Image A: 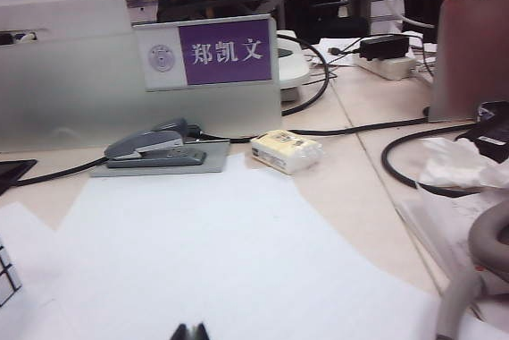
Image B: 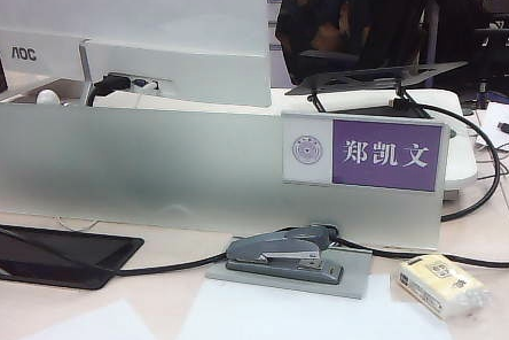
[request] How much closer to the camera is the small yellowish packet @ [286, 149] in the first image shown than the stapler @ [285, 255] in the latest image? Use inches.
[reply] 3.8 inches
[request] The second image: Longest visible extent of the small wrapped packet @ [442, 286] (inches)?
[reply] 3.3 inches
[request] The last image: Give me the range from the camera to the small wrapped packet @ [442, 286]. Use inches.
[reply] 20.8 inches
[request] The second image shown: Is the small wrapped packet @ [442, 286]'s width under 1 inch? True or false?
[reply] false
